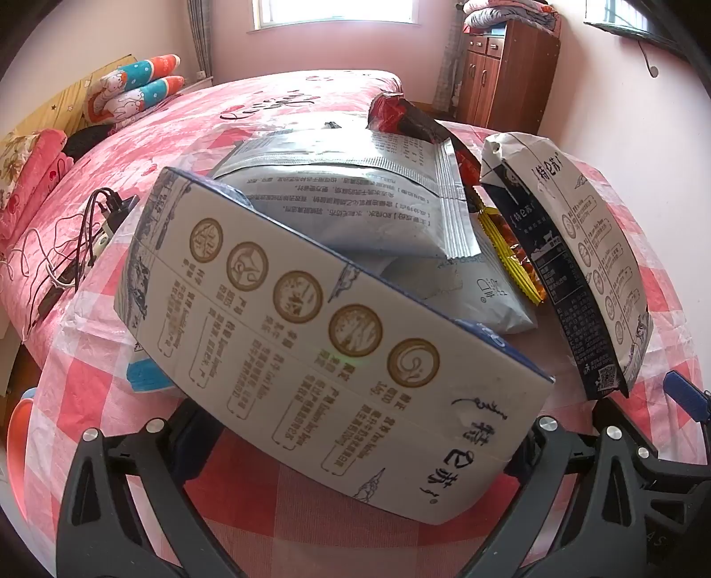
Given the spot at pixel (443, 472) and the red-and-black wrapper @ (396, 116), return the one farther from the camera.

the red-and-black wrapper @ (396, 116)

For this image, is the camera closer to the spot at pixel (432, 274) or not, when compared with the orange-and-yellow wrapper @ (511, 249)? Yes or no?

yes

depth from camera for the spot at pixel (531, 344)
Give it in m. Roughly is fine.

0.12m

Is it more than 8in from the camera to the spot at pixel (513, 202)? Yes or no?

no

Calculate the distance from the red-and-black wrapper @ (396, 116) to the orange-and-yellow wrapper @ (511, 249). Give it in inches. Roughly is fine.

4in

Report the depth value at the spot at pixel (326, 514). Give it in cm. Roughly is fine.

8cm

